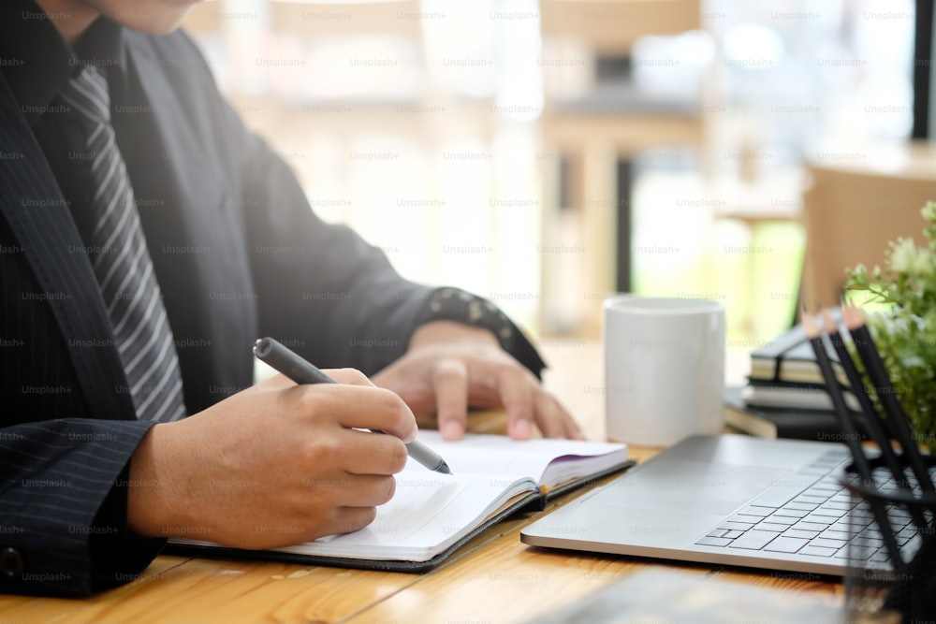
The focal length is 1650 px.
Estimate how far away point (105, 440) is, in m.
0.92
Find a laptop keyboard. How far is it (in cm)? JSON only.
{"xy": [815, 518], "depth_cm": 94.3}
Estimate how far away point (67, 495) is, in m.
0.90
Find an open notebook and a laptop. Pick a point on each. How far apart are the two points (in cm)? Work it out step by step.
Open notebook: at (446, 502), depth: about 96.7 cm
Laptop: at (723, 508), depth: about 97.2 cm
Gap in the image plane: about 16.3 cm
Depth gap = 97.2 - 96.7 = 0.5 cm
Straight-line distance = sqrt(gap in the image plane^2 + depth gap^2) = sqrt(16.3^2 + 0.5^2) = 16.3 cm
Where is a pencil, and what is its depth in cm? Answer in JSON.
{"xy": [852, 434], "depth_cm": 76.8}
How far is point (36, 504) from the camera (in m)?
0.91
